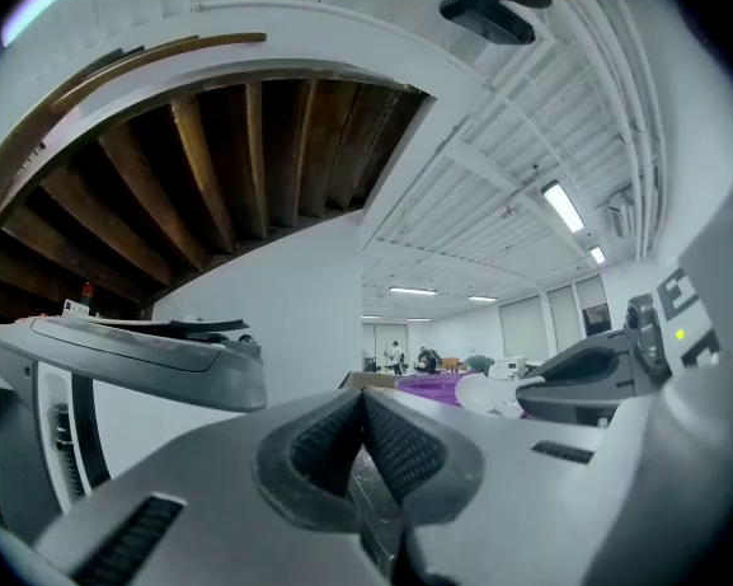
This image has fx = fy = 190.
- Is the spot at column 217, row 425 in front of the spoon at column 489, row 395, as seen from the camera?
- Yes
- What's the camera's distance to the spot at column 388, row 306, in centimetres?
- 478 centimetres
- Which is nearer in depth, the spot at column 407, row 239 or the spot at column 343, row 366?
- The spot at column 343, row 366
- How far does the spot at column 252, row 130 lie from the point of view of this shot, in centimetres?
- 61 centimetres
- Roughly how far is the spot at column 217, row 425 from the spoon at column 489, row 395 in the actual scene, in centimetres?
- 22 centimetres
